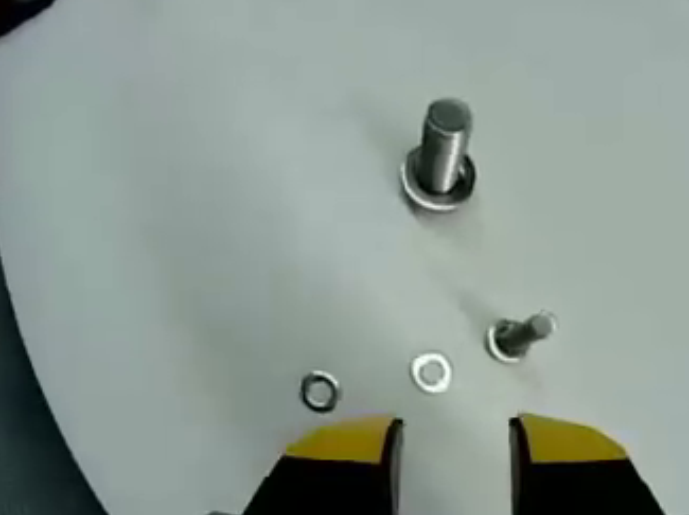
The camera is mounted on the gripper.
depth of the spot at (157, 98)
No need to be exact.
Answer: 26 cm
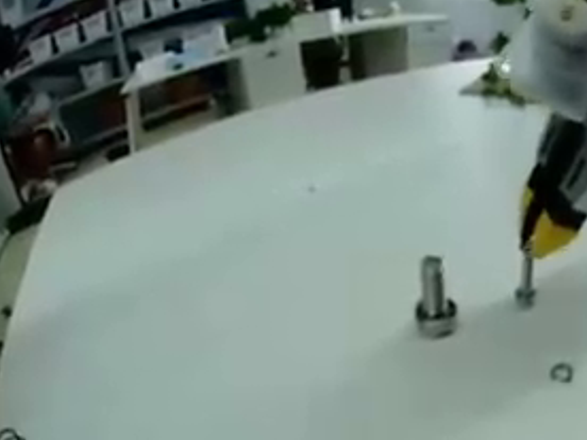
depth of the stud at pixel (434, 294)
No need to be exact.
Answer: 33 cm
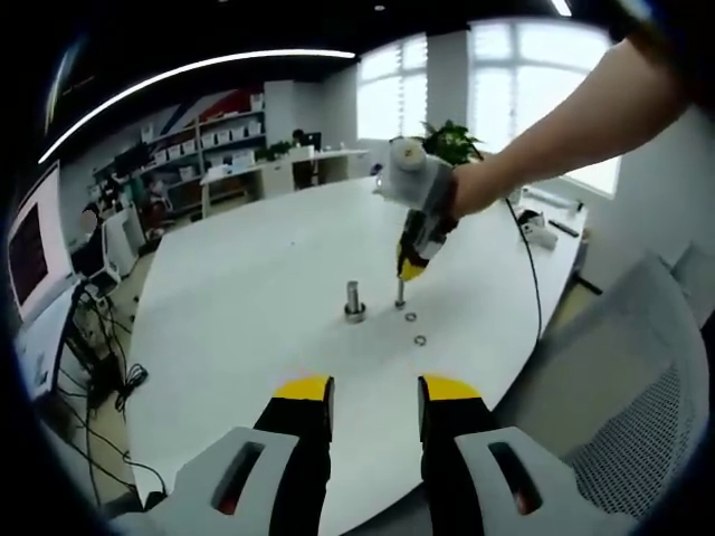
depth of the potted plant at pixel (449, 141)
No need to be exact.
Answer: 89 cm
